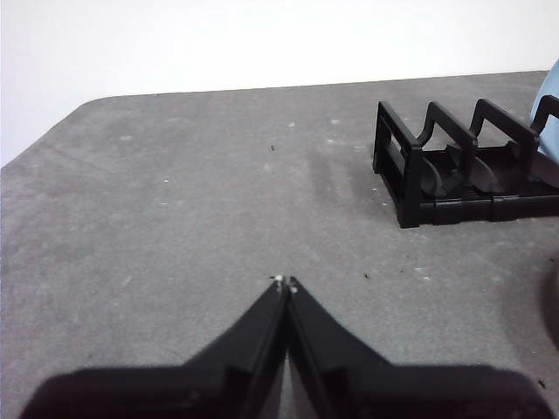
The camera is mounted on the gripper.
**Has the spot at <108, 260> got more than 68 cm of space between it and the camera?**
Nope

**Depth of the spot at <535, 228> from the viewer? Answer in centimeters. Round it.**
Its depth is about 35 cm.

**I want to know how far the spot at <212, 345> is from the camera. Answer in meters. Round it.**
Roughly 0.09 m from the viewpoint.

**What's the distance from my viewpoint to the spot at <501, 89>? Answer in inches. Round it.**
Maybe 27 in.

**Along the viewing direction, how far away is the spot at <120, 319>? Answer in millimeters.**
About 278 mm.

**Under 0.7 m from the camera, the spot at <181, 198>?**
Yep

